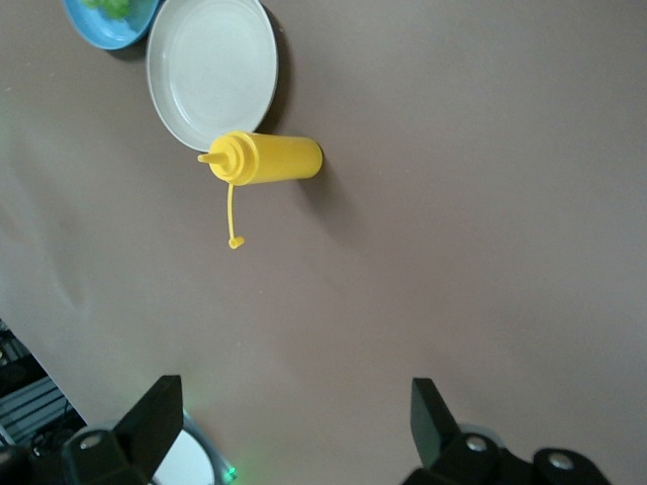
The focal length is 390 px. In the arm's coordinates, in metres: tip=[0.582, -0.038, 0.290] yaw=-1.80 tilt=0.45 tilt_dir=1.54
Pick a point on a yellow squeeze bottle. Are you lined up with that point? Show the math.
Yellow squeeze bottle: at (244, 159)
Going straight down, the gripper lands at: (429, 248)
Offset right in the image ~ -0.135 m
Offset up in the image ~ 0.096 m
Image right, in the arm's axes = (cos(yaw), sin(yaw)) = (cos(-1.80), sin(-1.80)) = (-0.227, -0.974)
Image up, in the arm's axes = (-sin(yaw), cos(yaw)) = (0.974, -0.227)
Move = offset right * image right + offset up * image up = -0.135 * (-0.227, -0.974) + 0.096 * (0.974, -0.227) = (0.124, 0.110) m
New position = tip + move = (0.582, -0.038) + (0.124, 0.110) = (0.706, 0.072) m
Distance to move = sqrt(0.124**2 + 0.110**2) = 0.166 m
Lined up (within 0.02 m)? 0.166 >= 0.02, so no
